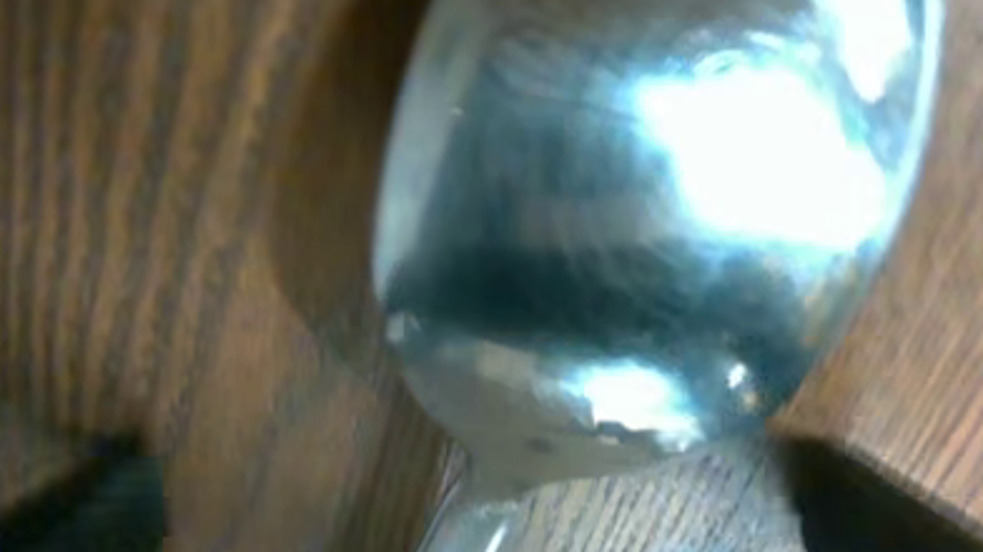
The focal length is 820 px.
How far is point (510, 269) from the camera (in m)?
0.067
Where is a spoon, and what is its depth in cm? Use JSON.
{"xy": [660, 136], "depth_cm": 6.3}
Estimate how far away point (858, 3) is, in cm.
6.1
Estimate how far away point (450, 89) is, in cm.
6.3
